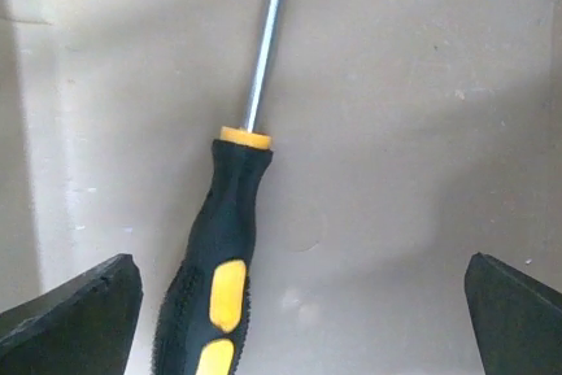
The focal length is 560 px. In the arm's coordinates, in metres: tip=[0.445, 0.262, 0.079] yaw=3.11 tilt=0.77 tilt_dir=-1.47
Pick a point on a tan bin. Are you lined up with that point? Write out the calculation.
Tan bin: pixel (434, 181)
Where the gripper would land if lowered vertically: (325, 231)
Offset right in the picture ≈ 0.037 m
Offset up in the picture ≈ 0.018 m
Picture right, in the arm's axes = (cos(yaw), sin(yaw)) = (cos(3.11), sin(3.11)) = (-1.000, 0.032)
Picture up, in the arm's axes = (-sin(yaw), cos(yaw)) = (-0.032, -1.000)
Move = offset right × picture right + offset up × picture up = 0.037 × (-1.000, 0.032) + 0.018 × (-0.032, -1.000) = (-0.038, -0.017) m
Target = tip + move = (0.445, 0.262) + (-0.038, -0.017) = (0.407, 0.245) m
Length of the move = √((-0.038)² + (-0.017)²) = 0.042 m
Lined up (within 0.02 m)? 0.042 ≥ 0.02, so no
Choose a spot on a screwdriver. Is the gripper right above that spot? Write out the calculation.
Screwdriver: pixel (210, 284)
Where the gripper would land if lowered vertically: (325, 231)
Offset right in the picture ≈ -0.036 m
Offset up in the picture ≈ -0.014 m
Picture right, in the arm's axes = (cos(yaw), sin(yaw)) = (cos(3.11), sin(3.11)) = (-1.000, 0.032)
Picture up, in the arm's axes = (-sin(yaw), cos(yaw)) = (-0.032, -1.000)
Move = offset right × picture right + offset up × picture up = -0.036 × (-1.000, 0.032) + (-0.014) × (-0.032, -1.000) = (0.036, 0.013) m
Target = tip + move = (0.445, 0.262) + (0.036, 0.013) = (0.481, 0.275) m
Length of the move = √(0.036² + 0.013²) = 0.038 m
Lined up (within 0.02 m)? 0.038 ≥ 0.02, so no
